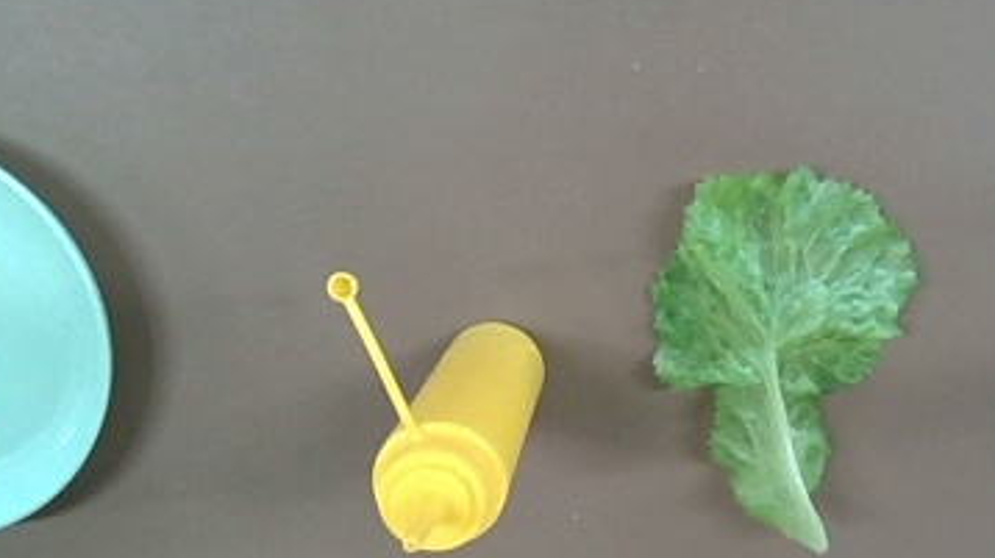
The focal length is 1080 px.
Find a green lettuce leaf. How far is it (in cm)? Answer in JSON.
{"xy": [779, 317], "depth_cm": 48.2}
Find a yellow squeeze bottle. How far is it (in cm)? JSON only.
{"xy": [459, 440], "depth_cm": 36.7}
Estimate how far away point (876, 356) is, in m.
0.50
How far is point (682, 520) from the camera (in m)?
0.53
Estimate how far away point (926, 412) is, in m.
0.51
